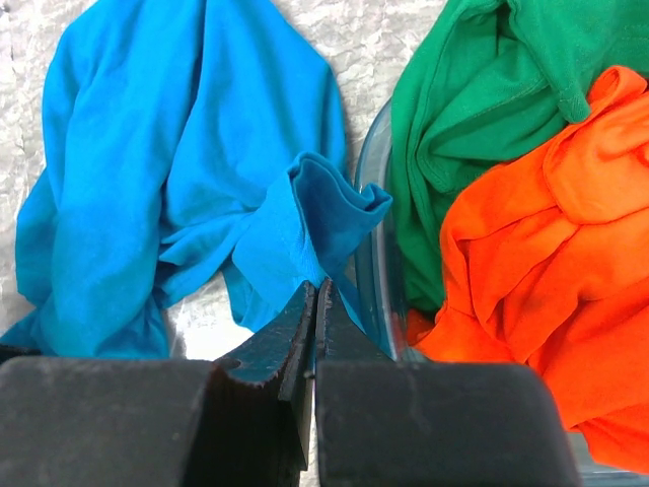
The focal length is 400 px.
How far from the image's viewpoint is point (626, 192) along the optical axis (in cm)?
20.8

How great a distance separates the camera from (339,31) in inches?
12.23

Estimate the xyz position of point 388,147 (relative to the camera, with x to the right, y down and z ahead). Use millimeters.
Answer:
(32, -54, 228)

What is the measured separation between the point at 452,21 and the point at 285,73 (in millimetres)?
130

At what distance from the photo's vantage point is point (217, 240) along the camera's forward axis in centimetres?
28.2

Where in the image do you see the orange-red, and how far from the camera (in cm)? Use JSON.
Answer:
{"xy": [548, 254], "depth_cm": 22.3}

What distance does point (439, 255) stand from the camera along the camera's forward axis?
264 mm

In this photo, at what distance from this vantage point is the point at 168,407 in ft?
0.102

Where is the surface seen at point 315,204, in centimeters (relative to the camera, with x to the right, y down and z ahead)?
(-0.7, -1.5, 16.0)

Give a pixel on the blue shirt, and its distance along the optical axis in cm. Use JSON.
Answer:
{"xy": [194, 151], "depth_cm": 26.2}

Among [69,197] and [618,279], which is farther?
[69,197]

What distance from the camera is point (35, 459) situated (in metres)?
0.029

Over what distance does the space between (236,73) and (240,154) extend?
0.055 m

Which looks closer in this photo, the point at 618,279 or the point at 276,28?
the point at 618,279

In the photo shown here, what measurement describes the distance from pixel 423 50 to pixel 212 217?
0.172m

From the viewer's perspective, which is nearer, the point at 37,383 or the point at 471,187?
the point at 37,383

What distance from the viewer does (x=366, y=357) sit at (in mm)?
79

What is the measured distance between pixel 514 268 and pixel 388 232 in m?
0.076

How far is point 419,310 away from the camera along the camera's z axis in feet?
0.935
